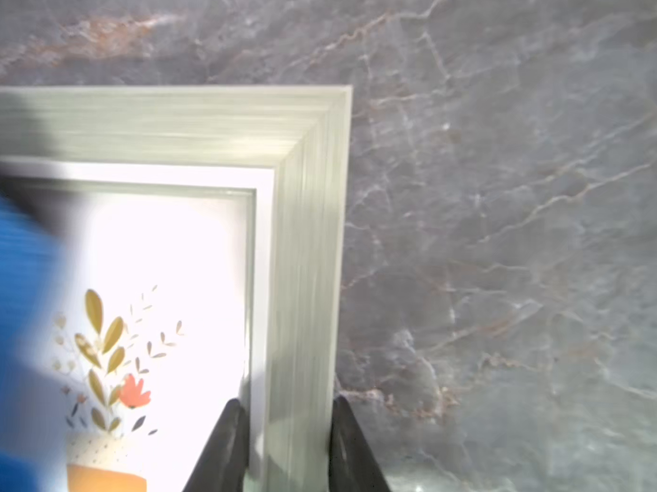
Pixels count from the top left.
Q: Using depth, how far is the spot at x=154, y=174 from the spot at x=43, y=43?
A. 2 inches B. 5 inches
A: A
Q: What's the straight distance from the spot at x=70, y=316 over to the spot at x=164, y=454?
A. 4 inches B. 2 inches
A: B
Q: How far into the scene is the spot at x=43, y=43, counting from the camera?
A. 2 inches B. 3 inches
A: B
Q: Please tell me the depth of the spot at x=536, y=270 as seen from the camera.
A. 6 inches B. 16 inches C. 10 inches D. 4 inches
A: D
